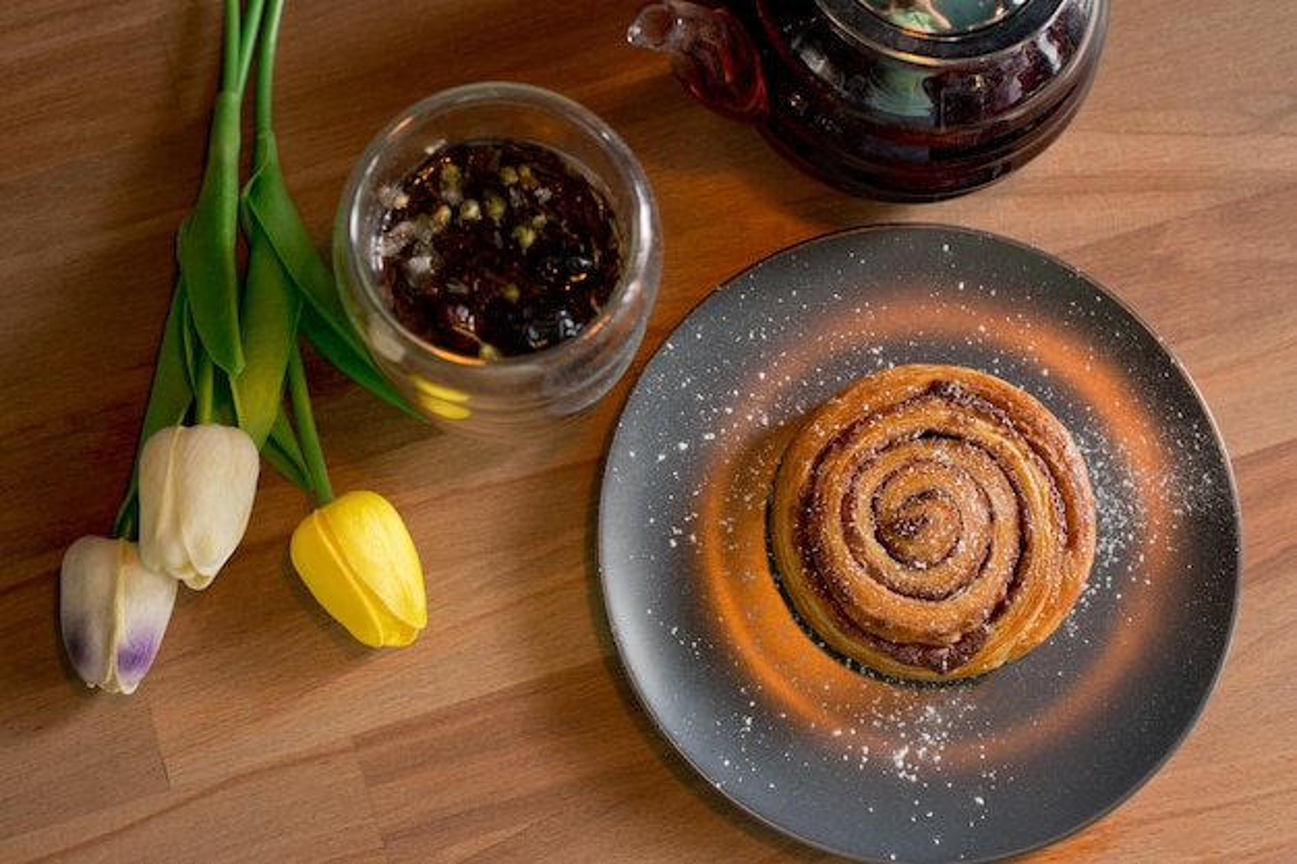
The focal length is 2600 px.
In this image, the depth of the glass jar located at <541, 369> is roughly 80 cm.
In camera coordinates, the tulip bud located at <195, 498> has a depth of 82 cm.
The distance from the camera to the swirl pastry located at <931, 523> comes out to 85 cm.
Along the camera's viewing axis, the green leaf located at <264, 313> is 85 cm out.
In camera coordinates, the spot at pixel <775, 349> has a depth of 87 cm.
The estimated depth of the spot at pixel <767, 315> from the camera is 87 cm.
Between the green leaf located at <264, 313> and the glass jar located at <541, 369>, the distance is 11 cm.
